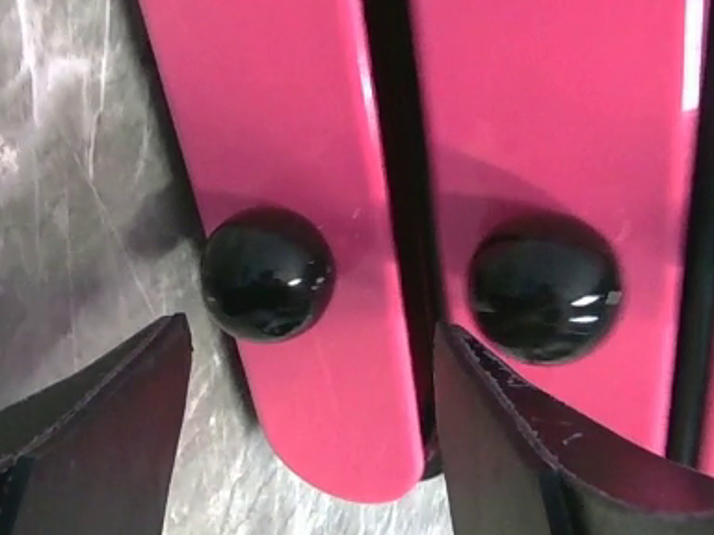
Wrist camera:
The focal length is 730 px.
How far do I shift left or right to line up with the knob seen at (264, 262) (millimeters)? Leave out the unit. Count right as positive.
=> -10
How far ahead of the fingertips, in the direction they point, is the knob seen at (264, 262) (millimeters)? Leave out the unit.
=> 14
